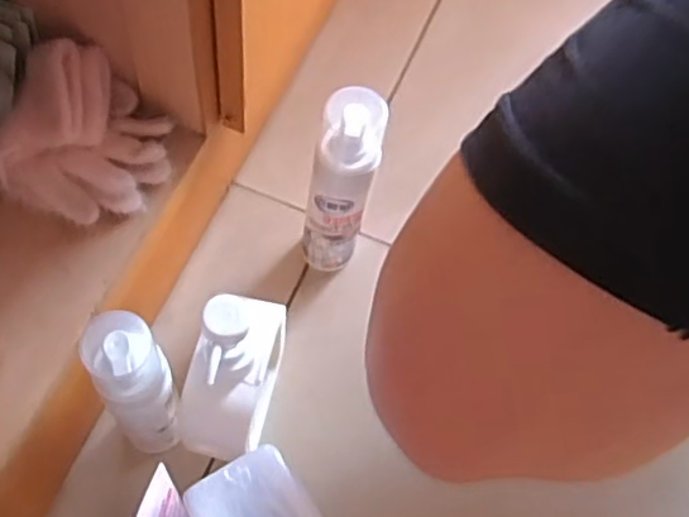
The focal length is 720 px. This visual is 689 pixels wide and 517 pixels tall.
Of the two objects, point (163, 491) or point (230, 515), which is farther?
point (163, 491)

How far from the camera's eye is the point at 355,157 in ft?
1.656

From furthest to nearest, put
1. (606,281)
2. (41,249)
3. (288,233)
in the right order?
(288,233), (41,249), (606,281)

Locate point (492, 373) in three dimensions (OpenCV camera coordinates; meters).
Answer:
(0.071, 0.058, 0.365)

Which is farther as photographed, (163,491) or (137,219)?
(137,219)

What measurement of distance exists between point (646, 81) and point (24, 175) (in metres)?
0.388

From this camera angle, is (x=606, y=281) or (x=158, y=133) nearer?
(x=606, y=281)

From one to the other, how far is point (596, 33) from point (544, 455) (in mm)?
217

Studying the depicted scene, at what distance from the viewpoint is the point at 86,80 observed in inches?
19.26

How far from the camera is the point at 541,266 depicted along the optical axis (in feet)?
1.195

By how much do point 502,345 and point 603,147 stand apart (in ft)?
0.336

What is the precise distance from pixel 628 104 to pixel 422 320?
13.7 centimetres

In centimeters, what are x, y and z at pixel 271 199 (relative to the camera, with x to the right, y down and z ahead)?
(-7.0, -5.4, 66.2)

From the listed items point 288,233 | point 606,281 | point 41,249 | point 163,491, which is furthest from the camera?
point 288,233

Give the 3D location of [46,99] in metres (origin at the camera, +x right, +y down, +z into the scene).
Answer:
(-0.210, -0.112, 0.488)

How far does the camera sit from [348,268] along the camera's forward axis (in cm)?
63.8

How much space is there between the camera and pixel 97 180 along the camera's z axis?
19.42 inches

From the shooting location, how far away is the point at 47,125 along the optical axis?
48.9 centimetres

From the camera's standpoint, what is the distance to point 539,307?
1.187 feet

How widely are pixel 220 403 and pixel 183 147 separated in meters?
0.195

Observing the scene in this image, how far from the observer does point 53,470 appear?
1.643ft

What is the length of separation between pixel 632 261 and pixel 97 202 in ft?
1.116

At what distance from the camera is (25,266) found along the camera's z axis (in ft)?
1.575
